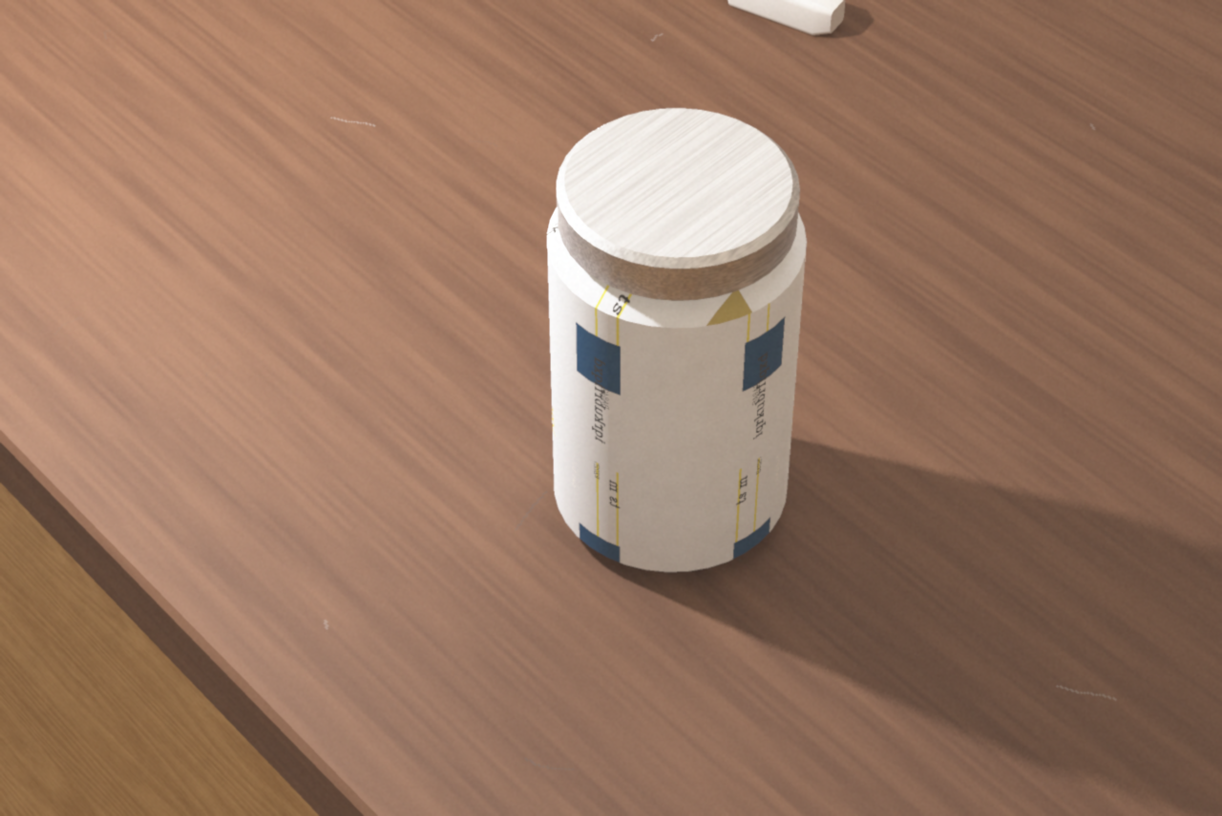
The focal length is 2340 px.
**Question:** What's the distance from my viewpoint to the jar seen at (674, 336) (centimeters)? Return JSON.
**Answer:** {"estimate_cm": 60.0}

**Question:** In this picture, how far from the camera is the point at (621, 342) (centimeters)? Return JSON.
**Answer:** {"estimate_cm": 60.6}

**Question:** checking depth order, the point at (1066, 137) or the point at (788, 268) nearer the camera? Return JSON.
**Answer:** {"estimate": "point at (788, 268)"}

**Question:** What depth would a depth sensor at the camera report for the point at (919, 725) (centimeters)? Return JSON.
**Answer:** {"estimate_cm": 63.7}

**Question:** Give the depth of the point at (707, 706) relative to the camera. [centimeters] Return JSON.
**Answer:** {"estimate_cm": 64.2}

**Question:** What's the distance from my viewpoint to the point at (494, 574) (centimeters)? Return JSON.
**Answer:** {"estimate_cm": 67.4}

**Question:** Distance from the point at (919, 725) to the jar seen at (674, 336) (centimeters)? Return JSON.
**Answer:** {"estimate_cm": 13.0}

